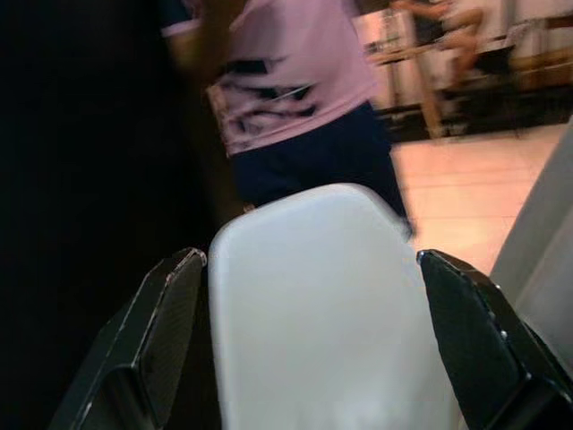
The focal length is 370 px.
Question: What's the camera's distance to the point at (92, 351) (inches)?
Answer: 2.5 in

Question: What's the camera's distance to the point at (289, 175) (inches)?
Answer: 29.6 in

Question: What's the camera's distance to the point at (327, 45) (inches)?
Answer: 25.8 in

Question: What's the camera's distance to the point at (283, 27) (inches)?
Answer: 24.7 in

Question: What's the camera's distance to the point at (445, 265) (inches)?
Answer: 3.7 in

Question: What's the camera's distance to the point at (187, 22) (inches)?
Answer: 29.0 in

